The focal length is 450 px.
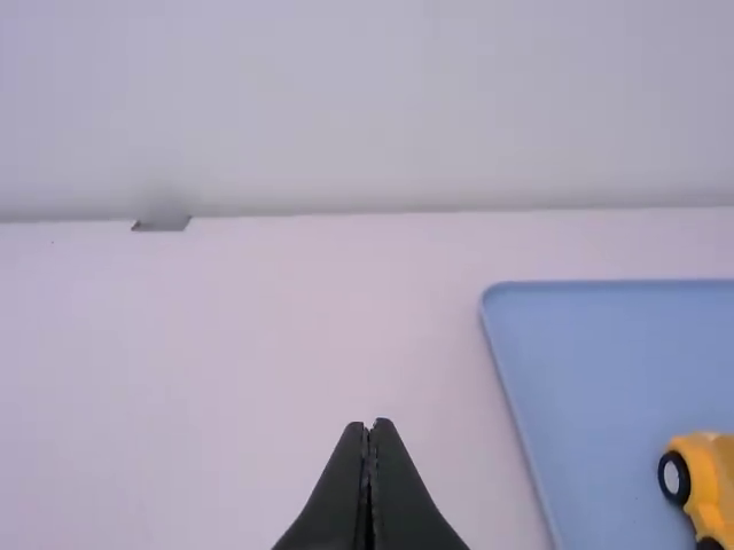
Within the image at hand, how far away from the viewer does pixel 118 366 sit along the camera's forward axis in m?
0.353

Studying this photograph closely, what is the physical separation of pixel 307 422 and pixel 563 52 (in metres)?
0.464

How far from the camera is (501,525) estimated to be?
25.0 centimetres

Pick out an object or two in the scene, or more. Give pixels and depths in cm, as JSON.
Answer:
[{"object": "yellow taxi", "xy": [710, 482], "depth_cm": 23.3}]

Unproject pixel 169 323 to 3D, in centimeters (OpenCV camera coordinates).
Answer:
(-17.6, 3.8, 39.5)

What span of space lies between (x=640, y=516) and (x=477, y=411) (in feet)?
0.353

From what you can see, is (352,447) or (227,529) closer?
(352,447)

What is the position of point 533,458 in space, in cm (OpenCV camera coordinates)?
(10.3, 11.1, 27.8)

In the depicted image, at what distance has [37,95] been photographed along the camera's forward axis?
0.497 metres

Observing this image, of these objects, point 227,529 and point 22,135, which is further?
point 22,135

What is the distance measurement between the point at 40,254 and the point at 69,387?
0.765 feet

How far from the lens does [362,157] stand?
0.549m

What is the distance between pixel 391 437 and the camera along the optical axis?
0.081 m

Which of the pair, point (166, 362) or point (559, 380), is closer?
point (559, 380)

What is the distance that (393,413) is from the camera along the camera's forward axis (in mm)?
314

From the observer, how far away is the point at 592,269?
1.488 feet

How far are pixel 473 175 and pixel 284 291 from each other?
0.289m

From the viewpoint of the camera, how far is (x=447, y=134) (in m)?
0.536
